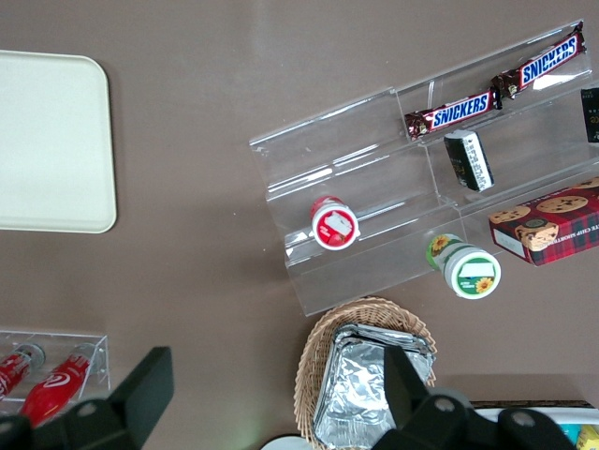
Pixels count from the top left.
Input: What's the z-distance of the point at (188, 208) from the camera? Report lengths in centimetres.
Output: 59
Input: Depth to the point at (401, 242), please. Report lengths in centimetres.
Output: 52
Input: Does the point at (267, 382) appear deeper in the image than the point at (453, 65)?
Output: Yes.
Input: Quick one: depth of the point at (110, 328)? Report lengths in centimetres.
Output: 63
Input: What is the distance between the camera and the point at (308, 343)? Report lengths in centimetres.
Output: 60
Input: Where along the depth axis is the point at (213, 147), counting from the camera? Report lengths in centimetres.
Output: 56
Input: What's the as-the-crow-flies distance from the point at (110, 328) to the point at (213, 147)? Report lengths in centimetres.
Output: 36
Input: Find the distance between the point at (267, 382) and the point at (308, 343). Report lengths in centimetres.
Output: 13
